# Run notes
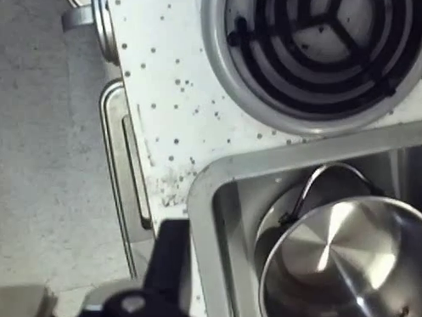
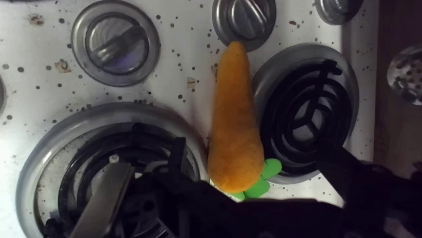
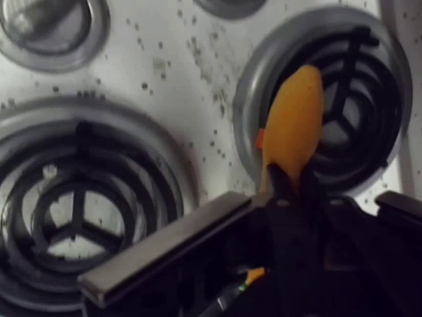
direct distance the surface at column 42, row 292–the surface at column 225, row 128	13 cm
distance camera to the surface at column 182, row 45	20 cm
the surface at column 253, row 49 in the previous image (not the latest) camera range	20 cm
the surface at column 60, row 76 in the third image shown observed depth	18 cm
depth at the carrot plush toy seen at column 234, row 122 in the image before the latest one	18 cm
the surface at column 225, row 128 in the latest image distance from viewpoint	22 cm
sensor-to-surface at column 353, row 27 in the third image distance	22 cm
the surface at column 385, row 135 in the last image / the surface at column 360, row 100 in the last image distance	3 cm
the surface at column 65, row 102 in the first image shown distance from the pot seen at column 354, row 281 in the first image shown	63 cm
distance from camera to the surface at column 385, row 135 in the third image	24 cm
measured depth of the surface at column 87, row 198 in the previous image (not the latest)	17 cm
